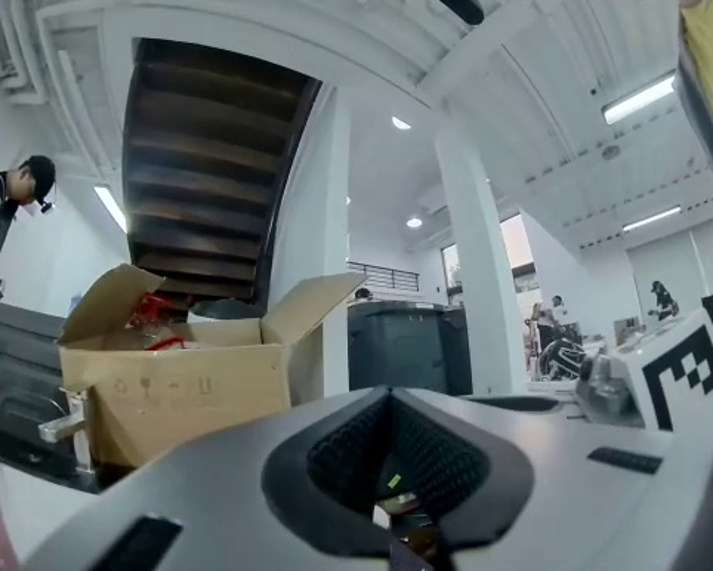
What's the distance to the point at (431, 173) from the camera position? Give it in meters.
4.86 meters or so.

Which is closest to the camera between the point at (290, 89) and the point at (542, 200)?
the point at (290, 89)

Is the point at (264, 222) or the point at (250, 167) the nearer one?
The point at (250, 167) sits closer.

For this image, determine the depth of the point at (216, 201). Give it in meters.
1.66 meters, roughly.

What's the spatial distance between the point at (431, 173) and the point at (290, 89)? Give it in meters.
I'd say 4.51 meters.

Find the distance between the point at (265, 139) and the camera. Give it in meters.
Roughly 1.42 meters.

